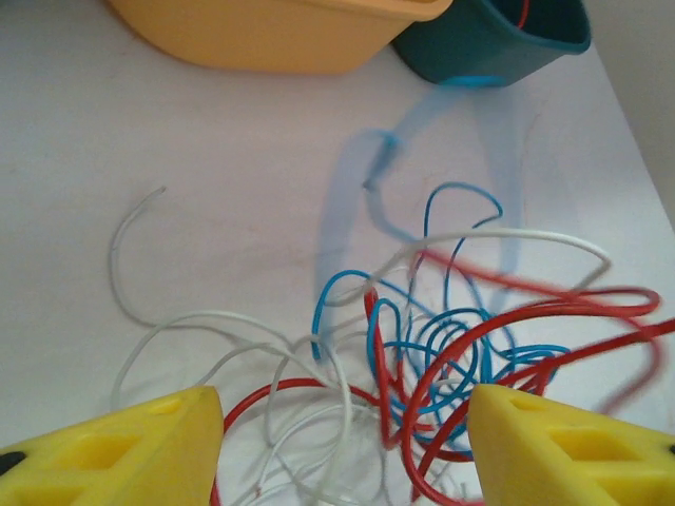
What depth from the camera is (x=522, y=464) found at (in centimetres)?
6.8

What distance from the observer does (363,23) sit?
0.560ft

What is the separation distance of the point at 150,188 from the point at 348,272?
0.093 m

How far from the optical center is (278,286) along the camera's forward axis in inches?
6.88

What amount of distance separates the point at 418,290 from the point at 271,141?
4.18 inches

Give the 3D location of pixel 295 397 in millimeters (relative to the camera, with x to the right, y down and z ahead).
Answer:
(-17, 58, 165)

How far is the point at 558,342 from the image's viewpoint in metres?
0.284

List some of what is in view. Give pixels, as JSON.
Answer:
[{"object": "cables", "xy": [443, 348]}]

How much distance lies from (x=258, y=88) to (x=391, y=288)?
117 millimetres

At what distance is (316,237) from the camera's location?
0.631 feet

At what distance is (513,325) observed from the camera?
25.9cm

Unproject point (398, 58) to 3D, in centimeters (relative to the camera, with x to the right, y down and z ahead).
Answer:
(3.9, -12.6, 26.7)

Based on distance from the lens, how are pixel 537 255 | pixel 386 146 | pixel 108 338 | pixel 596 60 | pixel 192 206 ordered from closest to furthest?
1. pixel 108 338
2. pixel 192 206
3. pixel 386 146
4. pixel 537 255
5. pixel 596 60

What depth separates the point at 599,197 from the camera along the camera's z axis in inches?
15.43

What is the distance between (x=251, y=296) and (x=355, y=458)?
0.081 metres

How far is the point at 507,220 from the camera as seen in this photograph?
0.946ft

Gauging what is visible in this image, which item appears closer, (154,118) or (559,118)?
(154,118)

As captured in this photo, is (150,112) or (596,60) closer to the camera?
(150,112)
